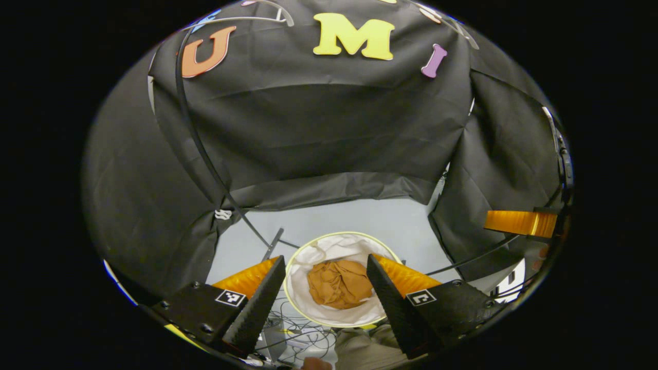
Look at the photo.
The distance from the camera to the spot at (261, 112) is 57.1 cm.
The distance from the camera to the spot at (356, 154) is 81.6 cm.
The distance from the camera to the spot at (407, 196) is 127.5 cm.
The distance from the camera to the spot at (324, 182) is 102.4 cm.
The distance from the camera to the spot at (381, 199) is 127.7 cm.
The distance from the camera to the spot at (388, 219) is 114.5 cm.
